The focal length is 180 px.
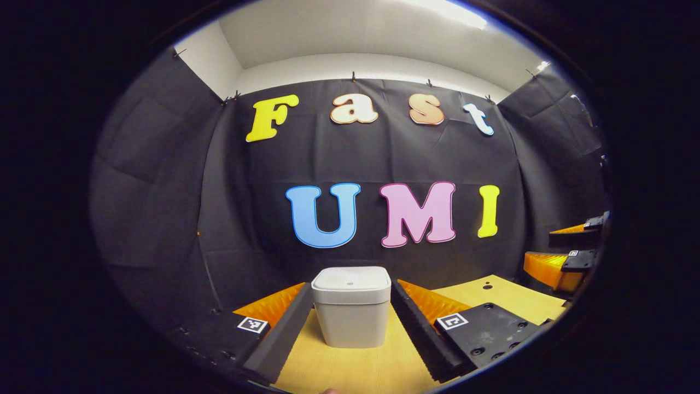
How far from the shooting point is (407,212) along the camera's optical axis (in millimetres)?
740

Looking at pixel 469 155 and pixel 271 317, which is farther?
pixel 469 155

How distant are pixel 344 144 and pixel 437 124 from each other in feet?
1.69

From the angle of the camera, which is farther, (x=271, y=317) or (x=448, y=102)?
(x=448, y=102)

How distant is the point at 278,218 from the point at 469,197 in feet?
3.09

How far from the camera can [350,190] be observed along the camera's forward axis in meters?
0.76

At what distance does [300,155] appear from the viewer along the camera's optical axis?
0.79 meters

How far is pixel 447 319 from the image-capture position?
0.06 meters

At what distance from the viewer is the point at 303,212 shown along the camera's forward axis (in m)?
0.76

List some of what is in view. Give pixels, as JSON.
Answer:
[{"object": "wooden desktop", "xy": [355, 372]}, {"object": "garbage bin", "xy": [351, 306]}, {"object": "lid", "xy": [351, 278]}]

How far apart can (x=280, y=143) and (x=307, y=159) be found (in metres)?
0.19

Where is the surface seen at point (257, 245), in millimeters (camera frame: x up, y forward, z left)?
(-257, 788, 476)

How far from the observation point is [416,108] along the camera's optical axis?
0.78 metres

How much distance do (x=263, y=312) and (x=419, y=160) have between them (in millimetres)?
827

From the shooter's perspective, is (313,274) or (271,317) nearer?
(271,317)

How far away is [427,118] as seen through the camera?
30.12 inches

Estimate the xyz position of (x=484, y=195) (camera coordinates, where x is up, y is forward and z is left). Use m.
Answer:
(0.042, 0.720, -0.703)

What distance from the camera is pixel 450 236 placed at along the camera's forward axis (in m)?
0.72
